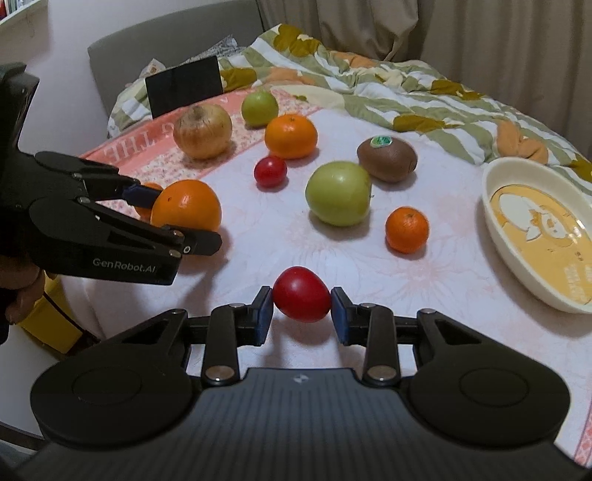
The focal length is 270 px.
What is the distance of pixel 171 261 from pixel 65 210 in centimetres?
6.7

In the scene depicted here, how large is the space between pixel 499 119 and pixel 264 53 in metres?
0.999

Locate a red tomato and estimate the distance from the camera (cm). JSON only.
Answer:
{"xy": [302, 294], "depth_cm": 13.1}

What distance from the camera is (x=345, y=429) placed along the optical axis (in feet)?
0.131

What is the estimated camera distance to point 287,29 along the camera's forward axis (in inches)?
41.21

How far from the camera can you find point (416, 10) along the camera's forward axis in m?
0.871

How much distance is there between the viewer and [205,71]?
0.852 metres

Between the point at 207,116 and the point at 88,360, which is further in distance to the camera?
the point at 207,116

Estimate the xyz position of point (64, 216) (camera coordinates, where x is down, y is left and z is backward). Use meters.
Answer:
(-0.005, 0.117, -0.100)

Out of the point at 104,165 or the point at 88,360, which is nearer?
the point at 88,360

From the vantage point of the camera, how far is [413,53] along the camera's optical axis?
1.123 metres

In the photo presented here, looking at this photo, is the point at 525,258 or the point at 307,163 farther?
the point at 307,163

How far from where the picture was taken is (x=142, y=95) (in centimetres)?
88.0

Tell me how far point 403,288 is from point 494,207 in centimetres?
14.0

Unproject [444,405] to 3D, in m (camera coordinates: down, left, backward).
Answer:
(0.036, -0.029, -0.041)

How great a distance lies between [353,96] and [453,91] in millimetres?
450

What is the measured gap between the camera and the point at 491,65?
90.1 cm

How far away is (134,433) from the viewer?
0.032 metres
